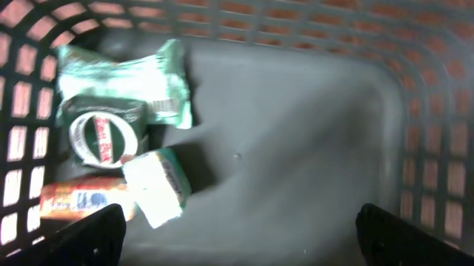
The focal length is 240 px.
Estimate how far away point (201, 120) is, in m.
0.252
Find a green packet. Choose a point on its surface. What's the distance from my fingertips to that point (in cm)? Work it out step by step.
Where the fingertips would meet: pixel (236, 218), depth: about 9.5 cm
Green packet: pixel (145, 80), depth: about 20.8 cm
Ahead = object depth - fingertip depth = 20.8 - 9.5 = 11.3 cm
Right of the fingertips: about -8.0 cm
Down from the fingertips: about -8.0 cm
Straight-line distance = sqrt(ahead^2 + right^2 + down^2) = sqrt(11.3^2 + (-8.0)^2 + (-8.0)^2) = 16.0 cm
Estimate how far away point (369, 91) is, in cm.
27.2
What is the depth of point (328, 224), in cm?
26.5
